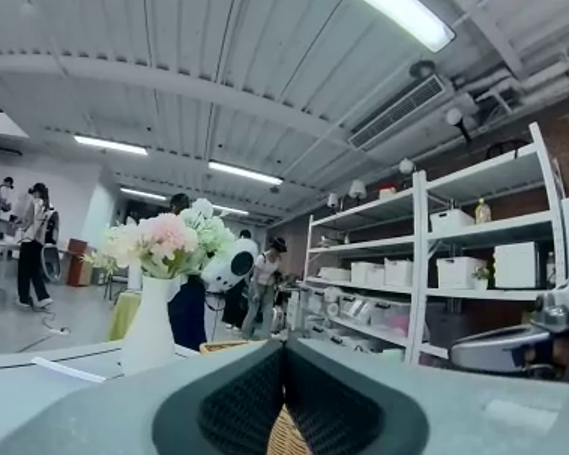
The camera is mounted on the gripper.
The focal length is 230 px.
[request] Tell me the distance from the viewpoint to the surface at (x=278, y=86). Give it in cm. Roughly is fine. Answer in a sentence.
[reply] The z-distance from the camera to the surface at (x=278, y=86) is 226 centimeters.
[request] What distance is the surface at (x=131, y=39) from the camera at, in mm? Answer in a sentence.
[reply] The distance between the lens and the surface at (x=131, y=39) is 1608 millimeters.
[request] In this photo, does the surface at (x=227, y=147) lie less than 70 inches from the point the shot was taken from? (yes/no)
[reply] No.
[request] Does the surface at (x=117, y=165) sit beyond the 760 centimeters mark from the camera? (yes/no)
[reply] No.
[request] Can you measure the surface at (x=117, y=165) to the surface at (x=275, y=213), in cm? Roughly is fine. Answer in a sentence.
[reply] distance from the surface at (x=117, y=165) to the surface at (x=275, y=213) is roughly 396 centimeters
